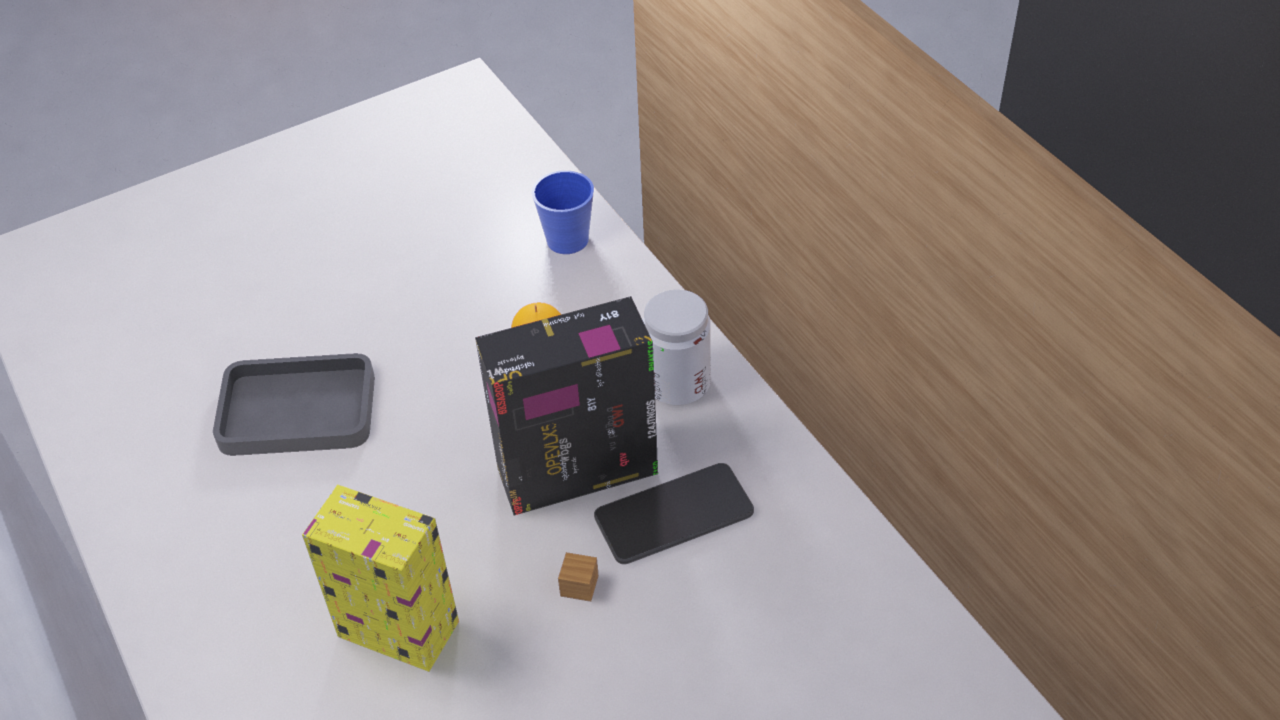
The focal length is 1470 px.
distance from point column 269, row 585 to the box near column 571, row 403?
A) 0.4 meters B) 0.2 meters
A) 0.4 meters
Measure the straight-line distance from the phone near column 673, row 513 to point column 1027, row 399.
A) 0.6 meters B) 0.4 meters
B) 0.4 meters
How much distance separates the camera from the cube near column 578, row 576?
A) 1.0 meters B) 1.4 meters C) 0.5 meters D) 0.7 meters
B) 1.4 meters
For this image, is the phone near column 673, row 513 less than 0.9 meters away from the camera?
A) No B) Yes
A) No
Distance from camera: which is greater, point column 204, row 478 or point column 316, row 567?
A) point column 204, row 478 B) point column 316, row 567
A) point column 204, row 478
